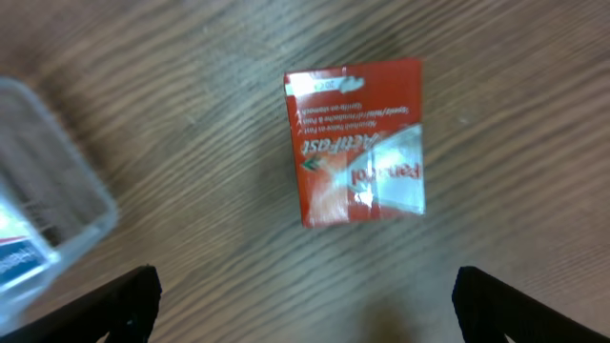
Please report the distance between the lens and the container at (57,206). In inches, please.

about 6.8 in

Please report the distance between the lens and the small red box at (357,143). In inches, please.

about 6.4 in

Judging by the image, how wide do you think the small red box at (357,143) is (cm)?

about 6.8 cm

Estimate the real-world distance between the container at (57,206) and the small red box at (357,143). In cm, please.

about 17.0 cm

